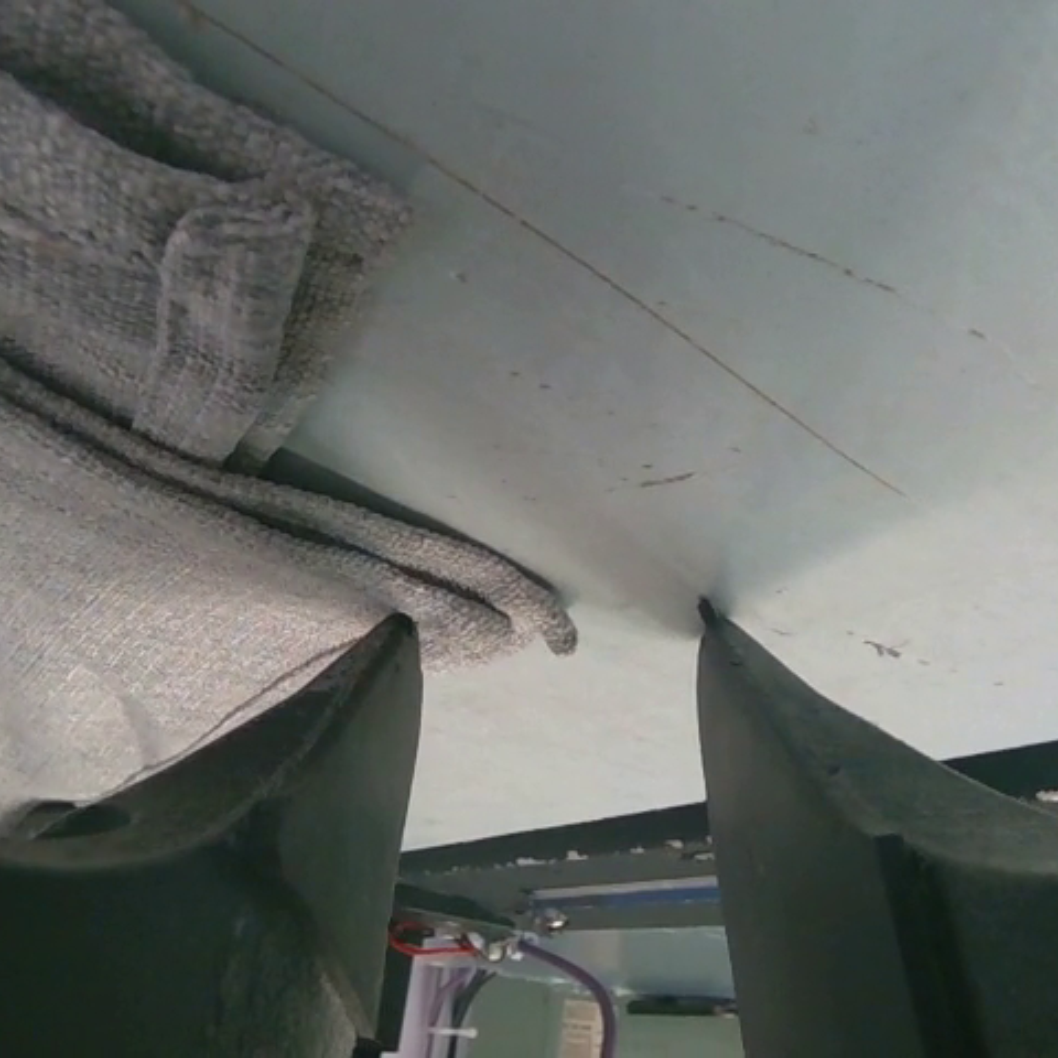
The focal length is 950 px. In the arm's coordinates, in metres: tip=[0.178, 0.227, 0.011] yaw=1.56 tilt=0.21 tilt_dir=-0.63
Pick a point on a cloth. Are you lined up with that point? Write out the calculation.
Cloth: at (1, 270)
Going straight down, the gripper lands at: (559, 637)
Offset right in the picture ≈ -0.049 m
Offset up in the picture ≈ 0.076 m
Picture right, in the arm's axes = (cos(yaw), sin(yaw)) = (cos(1.56), sin(1.56)) = (0.011, 1.000)
Picture up, in the arm's axes = (-sin(yaw), cos(yaw)) = (-1.000, 0.011)
Move = offset right × picture right + offset up × picture up = -0.049 × (0.011, 1.000) + 0.076 × (-1.000, 0.011) = (-0.077, -0.048) m
Goal = tip + move = (0.178, 0.227) + (-0.077, -0.048) = (0.101, 0.179) m
Length of the move = √((-0.077)² + (-0.048)²) = 0.091 m
Lined up (within 0.02 m)? 0.091 ≥ 0.02, so no
